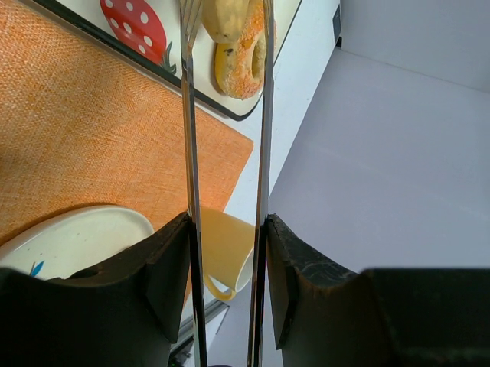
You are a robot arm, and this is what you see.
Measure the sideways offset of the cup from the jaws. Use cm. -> Left 1.0 cm
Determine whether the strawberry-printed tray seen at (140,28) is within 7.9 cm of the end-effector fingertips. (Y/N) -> N
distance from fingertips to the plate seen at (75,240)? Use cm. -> 14.7 cm
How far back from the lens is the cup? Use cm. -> 35.1 cm
